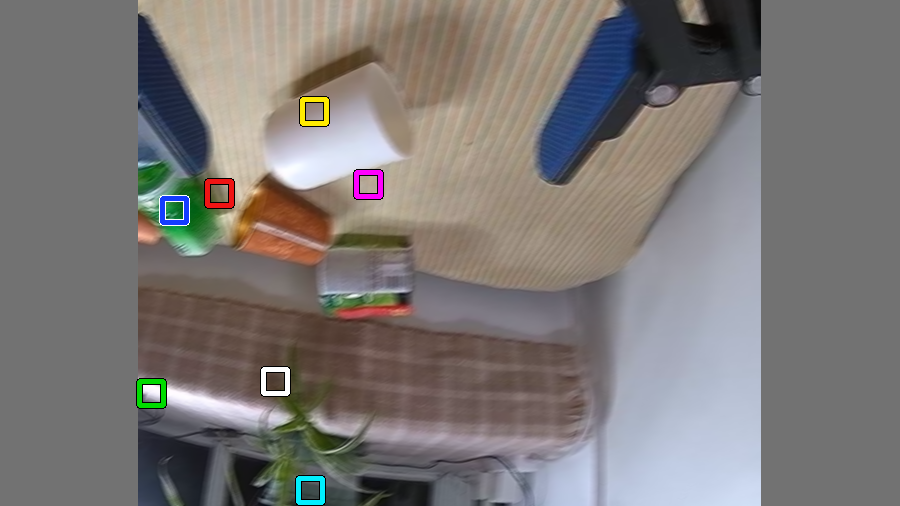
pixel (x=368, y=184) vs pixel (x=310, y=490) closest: pixel (x=368, y=184)
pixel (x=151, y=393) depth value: 40 cm
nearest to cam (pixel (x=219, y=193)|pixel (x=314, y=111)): pixel (x=314, y=111)
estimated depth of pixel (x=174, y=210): 31 cm
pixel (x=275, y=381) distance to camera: 41 cm
